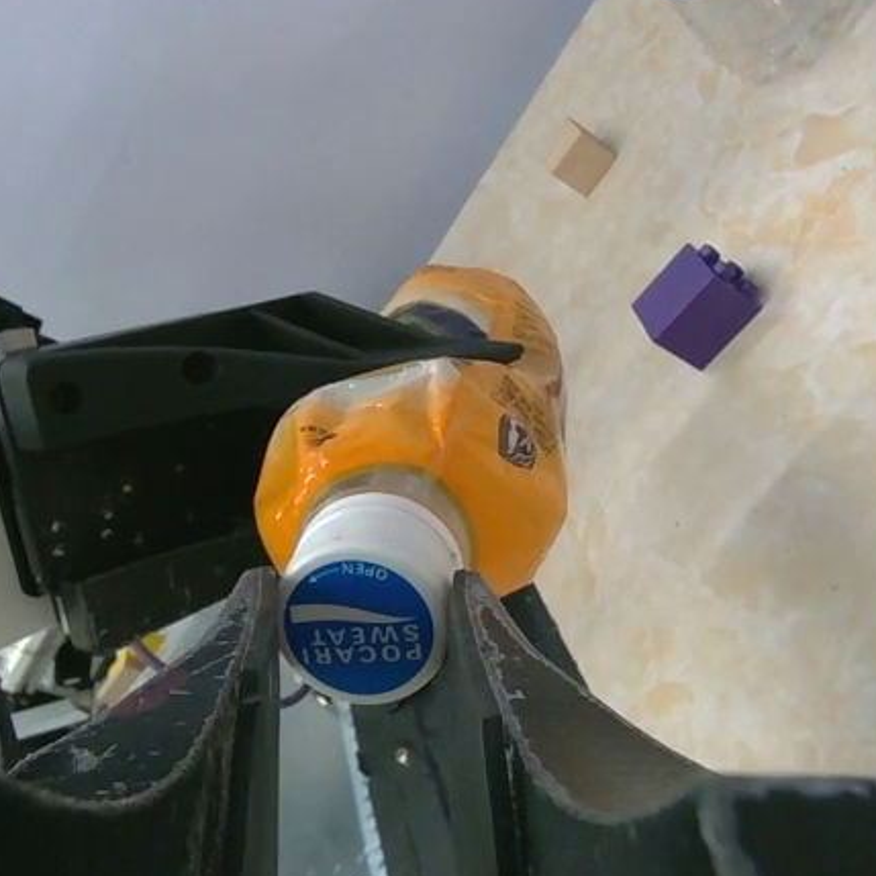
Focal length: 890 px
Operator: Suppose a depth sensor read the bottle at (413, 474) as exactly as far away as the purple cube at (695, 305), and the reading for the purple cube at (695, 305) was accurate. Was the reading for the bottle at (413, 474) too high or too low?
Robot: too high
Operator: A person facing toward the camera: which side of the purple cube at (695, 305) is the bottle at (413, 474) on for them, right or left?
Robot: right
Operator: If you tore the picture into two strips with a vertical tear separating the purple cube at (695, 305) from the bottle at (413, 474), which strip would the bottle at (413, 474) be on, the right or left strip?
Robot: left
